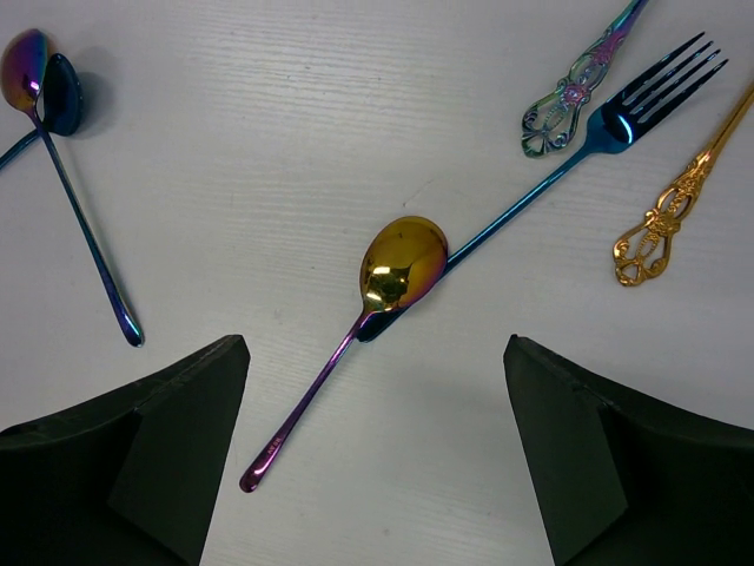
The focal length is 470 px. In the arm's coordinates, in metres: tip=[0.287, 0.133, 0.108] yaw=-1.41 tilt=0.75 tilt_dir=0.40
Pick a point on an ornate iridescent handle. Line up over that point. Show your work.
Ornate iridescent handle: pixel (575, 85)
Where the gripper would land: (414, 297)
Error right in the picture ≈ 0.075 m
Error up in the picture ≈ 0.102 m
Picture right, in the arm's axes = (cos(yaw), sin(yaw)) = (cos(-1.41), sin(-1.41)) = (0.160, -0.987)
Picture up, in the arm's axes = (-sin(yaw), cos(yaw)) = (0.987, 0.160)
Move = error right × picture right + error up × picture up = 0.075 × (0.160, -0.987) + 0.102 × (0.987, 0.160) = (0.113, -0.058) m
Goal = tip + move = (0.287, 0.133) + (0.113, -0.058) = (0.400, 0.075) m
Distance to move = √(0.113² + (-0.058)²) = 0.127 m
Lined up already (within 0.02 m)? 0.127 ≥ 0.02, so no
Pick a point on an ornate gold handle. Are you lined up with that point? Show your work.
Ornate gold handle: pixel (662, 226)
Where the gripper would land: (414, 297)
Error right in the picture ≈ 0.118 m
Error up in the picture ≈ 0.036 m
Picture right, in the arm's axes = (cos(yaw), sin(yaw)) = (cos(-1.41), sin(-1.41)) = (0.160, -0.987)
Picture up, in the arm's axes = (-sin(yaw), cos(yaw)) = (0.987, 0.160)
Move = error right × picture right + error up × picture up = 0.118 × (0.160, -0.987) + 0.036 × (0.987, 0.160) = (0.054, -0.111) m
Goal = tip + move = (0.287, 0.133) + (0.054, -0.111) = (0.341, 0.022) m
Distance to move = √(0.054² + (-0.111)²) = 0.123 m
Lined up (within 0.02 m)? 0.123 ≥ 0.02, so no
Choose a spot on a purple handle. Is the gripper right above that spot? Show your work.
Purple handle: pixel (315, 389)
Where the gripper would land: (414, 297)
Error right in the picture ≈ -0.060 m
Error up in the picture ≈ -0.058 m
Picture right, in the arm's axes = (cos(yaw), sin(yaw)) = (cos(-1.41), sin(-1.41)) = (0.160, -0.987)
Picture up, in the arm's axes = (-sin(yaw), cos(yaw)) = (0.987, 0.160)
Move = error right × picture right + error up × picture up = -0.060 × (0.160, -0.987) + (-0.058) × (0.987, 0.160) = (-0.067, 0.050) m
Goal = tip + move = (0.287, 0.133) + (-0.067, 0.050) = (0.220, 0.183) m
Distance to move = √((-0.067)² + 0.050²) = 0.084 m
Lined up (within 0.02 m)? 0.084 ≥ 0.02, so no
